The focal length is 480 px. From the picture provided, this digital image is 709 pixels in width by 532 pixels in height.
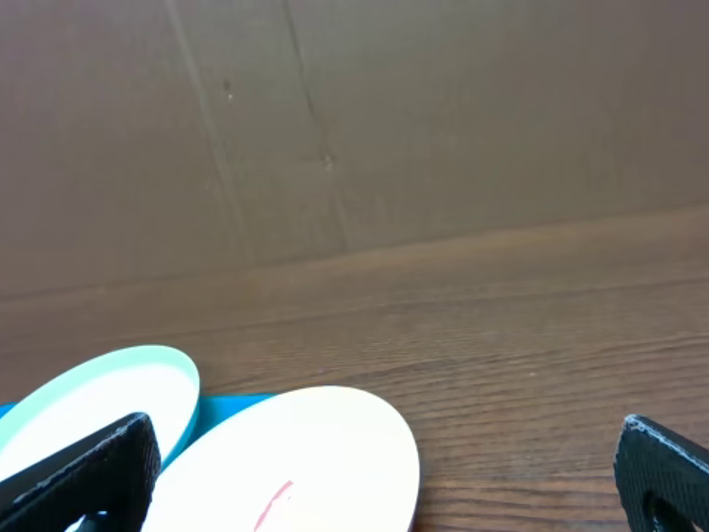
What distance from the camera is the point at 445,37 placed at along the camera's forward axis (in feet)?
1.661

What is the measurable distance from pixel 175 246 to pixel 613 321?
572 millimetres

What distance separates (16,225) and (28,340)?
213 millimetres

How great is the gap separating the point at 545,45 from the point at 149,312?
1.828ft

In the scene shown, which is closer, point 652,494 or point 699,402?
point 652,494

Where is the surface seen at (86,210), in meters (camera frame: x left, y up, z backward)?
(0.381, 0.079, -0.705)

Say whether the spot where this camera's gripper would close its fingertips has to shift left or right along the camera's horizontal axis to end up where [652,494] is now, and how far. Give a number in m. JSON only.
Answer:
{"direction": "right", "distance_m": 0.046}

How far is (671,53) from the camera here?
46.5 cm

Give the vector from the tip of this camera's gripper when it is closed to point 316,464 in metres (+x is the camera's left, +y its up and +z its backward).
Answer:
(0.030, -0.094, -0.217)

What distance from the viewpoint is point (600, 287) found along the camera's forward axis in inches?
17.08

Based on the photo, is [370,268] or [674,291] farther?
[370,268]

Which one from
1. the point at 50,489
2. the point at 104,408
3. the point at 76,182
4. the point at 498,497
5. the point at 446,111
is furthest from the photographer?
the point at 76,182

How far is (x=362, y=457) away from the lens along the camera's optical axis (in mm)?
301

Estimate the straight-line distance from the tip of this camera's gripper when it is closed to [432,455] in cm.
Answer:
24.2

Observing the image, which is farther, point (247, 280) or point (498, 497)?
point (247, 280)

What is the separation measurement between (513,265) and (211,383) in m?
0.327

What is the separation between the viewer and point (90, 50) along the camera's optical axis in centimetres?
59.7

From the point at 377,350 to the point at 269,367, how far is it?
0.103m

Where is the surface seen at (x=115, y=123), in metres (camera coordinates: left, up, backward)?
(0.306, 0.184, -0.634)

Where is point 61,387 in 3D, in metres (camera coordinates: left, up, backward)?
(0.260, -0.109, -0.441)

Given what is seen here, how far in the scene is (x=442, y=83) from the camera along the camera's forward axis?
0.527 metres

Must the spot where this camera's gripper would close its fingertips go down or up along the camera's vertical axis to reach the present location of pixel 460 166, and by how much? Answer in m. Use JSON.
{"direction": "up", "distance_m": 0.153}

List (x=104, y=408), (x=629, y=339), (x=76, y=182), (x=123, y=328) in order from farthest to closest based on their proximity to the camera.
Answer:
1. (x=76, y=182)
2. (x=123, y=328)
3. (x=104, y=408)
4. (x=629, y=339)

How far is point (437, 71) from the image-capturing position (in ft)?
1.715

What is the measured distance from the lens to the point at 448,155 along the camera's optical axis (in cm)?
56.1

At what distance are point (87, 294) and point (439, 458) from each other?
0.619 meters

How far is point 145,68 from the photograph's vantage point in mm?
593
